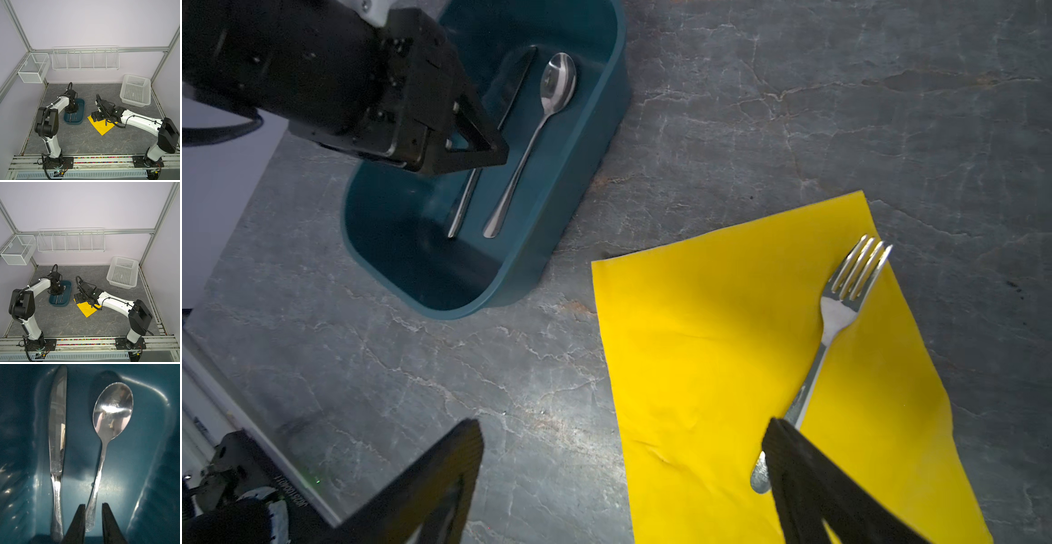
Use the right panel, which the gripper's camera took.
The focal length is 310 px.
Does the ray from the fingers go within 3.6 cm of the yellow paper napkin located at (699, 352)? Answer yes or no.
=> no
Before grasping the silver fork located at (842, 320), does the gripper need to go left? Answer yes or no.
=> no
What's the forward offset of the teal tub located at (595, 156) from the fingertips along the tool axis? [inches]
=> 7.4 in
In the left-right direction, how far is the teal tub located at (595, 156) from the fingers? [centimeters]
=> 1.7 cm to the left
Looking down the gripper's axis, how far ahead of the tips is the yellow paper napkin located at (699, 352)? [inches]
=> 4.1 in
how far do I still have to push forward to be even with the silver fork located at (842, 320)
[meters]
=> 0.096 m
